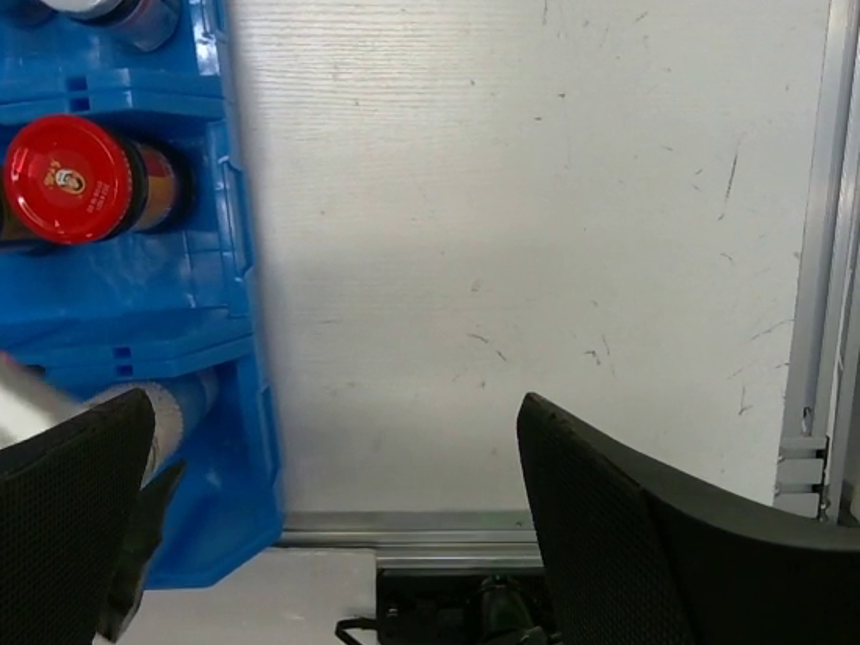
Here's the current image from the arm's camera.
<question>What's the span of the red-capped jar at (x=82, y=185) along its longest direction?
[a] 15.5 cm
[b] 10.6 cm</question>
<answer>[b] 10.6 cm</answer>
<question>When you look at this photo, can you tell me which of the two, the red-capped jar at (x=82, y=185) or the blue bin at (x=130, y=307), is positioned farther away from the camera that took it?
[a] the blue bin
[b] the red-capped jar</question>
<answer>[a] the blue bin</answer>
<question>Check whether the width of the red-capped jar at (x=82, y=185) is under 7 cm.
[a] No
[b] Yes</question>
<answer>[b] Yes</answer>
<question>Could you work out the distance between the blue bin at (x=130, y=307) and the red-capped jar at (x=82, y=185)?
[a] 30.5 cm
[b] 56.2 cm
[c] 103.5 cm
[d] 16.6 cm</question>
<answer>[d] 16.6 cm</answer>
